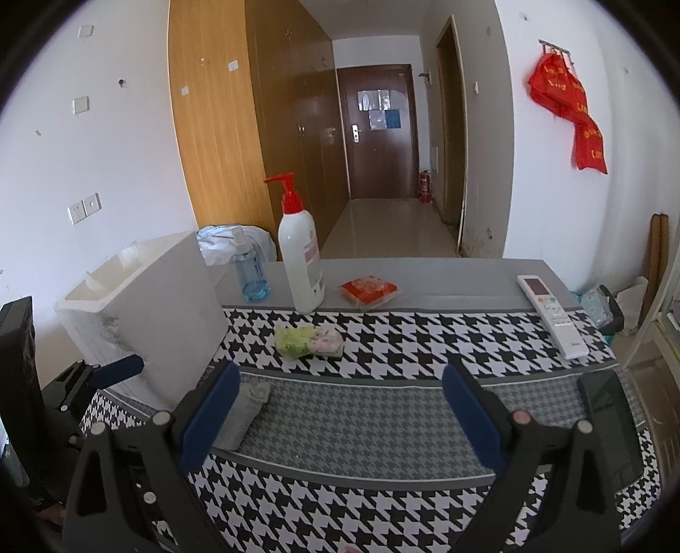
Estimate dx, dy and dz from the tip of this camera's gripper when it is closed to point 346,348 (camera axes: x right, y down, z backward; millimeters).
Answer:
(7, 36, -189)

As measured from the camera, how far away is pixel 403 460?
0.189 meters

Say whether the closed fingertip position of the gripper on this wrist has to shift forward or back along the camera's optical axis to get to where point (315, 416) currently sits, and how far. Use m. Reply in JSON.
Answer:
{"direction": "forward", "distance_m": 0.112}

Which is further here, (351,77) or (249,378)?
(351,77)

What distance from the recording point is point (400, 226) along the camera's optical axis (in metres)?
2.664

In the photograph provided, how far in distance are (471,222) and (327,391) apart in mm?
1839

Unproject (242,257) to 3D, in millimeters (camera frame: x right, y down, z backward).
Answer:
(-153, -49, -388)

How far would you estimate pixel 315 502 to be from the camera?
16.4 centimetres

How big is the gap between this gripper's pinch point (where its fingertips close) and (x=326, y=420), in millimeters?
142

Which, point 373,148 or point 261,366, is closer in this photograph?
point 261,366

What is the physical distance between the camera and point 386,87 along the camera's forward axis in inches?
106.45

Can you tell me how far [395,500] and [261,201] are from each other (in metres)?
1.472

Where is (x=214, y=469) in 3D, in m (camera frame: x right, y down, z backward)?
(-0.123, 0.176, -0.188)

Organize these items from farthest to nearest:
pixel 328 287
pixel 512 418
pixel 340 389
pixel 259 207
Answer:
pixel 259 207 > pixel 328 287 > pixel 340 389 > pixel 512 418

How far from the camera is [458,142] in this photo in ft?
6.803

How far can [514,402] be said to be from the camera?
0.695 ft

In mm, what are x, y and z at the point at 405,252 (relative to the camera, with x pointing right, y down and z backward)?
(545, -307, -2132)

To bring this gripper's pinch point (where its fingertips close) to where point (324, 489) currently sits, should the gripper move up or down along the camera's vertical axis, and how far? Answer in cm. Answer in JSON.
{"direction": "down", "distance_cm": 13.4}

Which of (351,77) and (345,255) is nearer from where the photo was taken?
(345,255)

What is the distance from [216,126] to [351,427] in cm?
155.7

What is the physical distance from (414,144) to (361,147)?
0.757 m

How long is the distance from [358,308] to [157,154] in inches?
59.46

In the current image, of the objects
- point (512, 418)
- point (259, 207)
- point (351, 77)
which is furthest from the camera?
point (351, 77)

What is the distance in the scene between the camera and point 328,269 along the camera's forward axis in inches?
19.20

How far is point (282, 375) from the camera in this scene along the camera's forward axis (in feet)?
0.950

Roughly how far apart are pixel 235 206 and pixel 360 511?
1.567m

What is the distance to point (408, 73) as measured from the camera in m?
2.519
